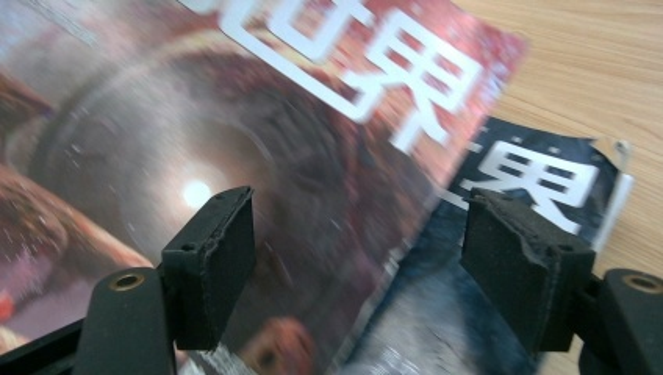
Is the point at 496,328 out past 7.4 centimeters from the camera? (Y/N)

Y.

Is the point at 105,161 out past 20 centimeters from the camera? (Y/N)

N.

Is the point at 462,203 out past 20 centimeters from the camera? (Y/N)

N.

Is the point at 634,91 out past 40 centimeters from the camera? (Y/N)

N.

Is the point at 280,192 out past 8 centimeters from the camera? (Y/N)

Y.

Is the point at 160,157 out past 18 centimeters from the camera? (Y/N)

N.

